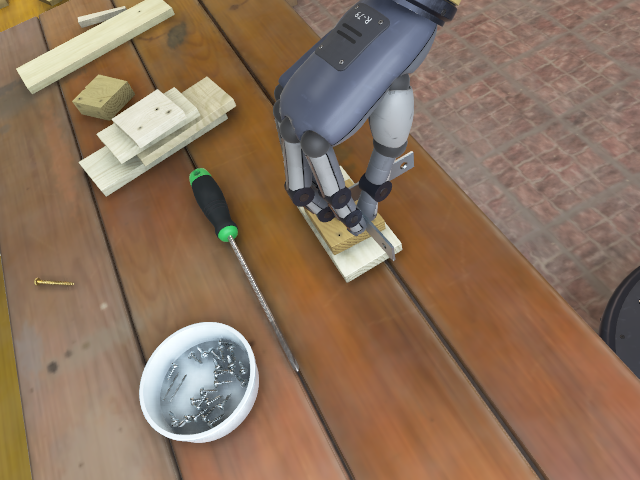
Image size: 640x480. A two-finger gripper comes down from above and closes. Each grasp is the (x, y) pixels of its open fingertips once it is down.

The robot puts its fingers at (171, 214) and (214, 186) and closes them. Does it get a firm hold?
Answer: No

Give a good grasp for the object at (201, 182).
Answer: [[206, 235], [245, 225]]

